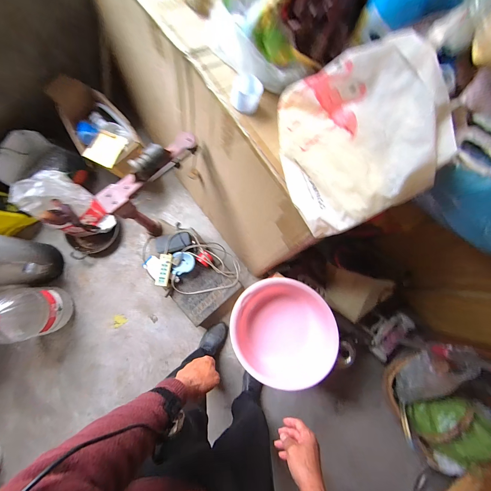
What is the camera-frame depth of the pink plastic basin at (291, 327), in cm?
90.1
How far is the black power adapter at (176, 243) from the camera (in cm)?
116.7
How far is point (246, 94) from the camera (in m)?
0.585
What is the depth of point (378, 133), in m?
0.467
